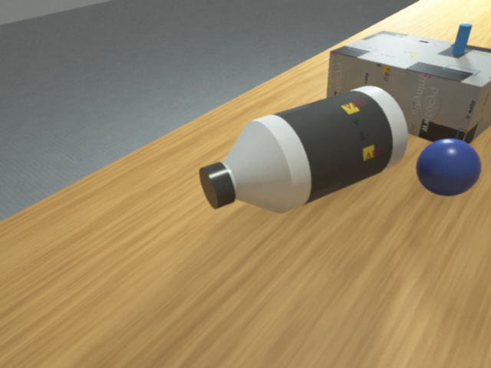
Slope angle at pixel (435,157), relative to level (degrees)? 50
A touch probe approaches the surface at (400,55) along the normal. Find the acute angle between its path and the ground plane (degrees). 90
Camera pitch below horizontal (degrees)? 37
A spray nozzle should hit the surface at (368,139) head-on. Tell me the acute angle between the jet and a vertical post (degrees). 62
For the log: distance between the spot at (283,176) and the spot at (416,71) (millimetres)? 185
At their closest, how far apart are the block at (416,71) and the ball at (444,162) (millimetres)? 46
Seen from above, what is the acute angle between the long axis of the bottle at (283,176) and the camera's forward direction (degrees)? 64
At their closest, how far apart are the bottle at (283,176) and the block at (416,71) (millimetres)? 66
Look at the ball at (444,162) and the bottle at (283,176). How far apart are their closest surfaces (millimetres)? 11
